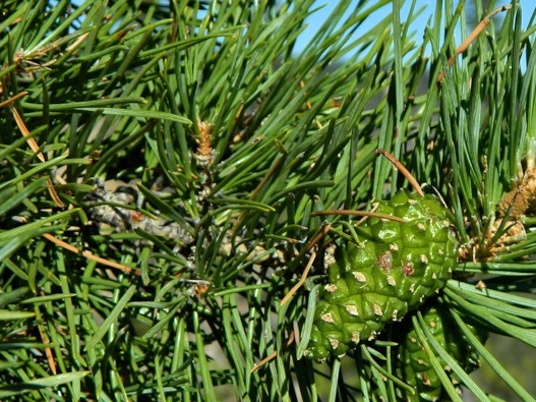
Operator: longest dimension the green pine cone at (382, 273)
(in cm) Just the number.
Robot: 4
